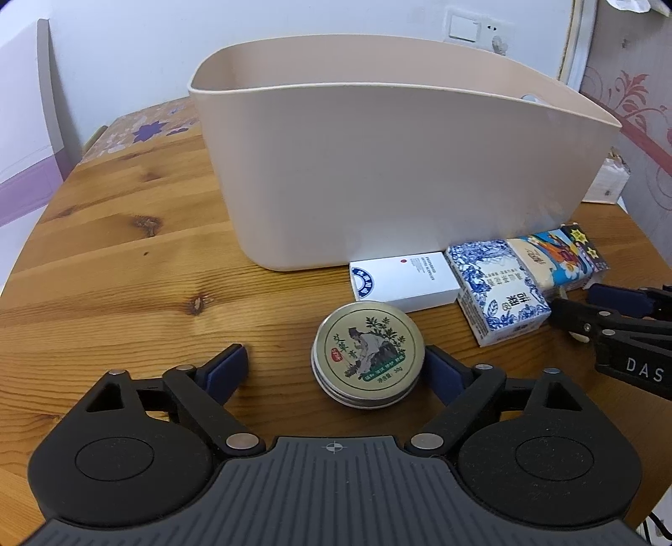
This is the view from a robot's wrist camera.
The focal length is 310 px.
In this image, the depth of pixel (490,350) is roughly 0.162 m.
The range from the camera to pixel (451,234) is 0.181 m.
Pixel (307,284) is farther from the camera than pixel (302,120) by 0.085 m.
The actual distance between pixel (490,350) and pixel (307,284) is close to 0.118 m.
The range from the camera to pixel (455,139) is 0.123 m.
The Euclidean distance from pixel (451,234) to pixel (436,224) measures 0.017 m.
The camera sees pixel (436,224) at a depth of 0.170 m.
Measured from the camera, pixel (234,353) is 0.130 m away.
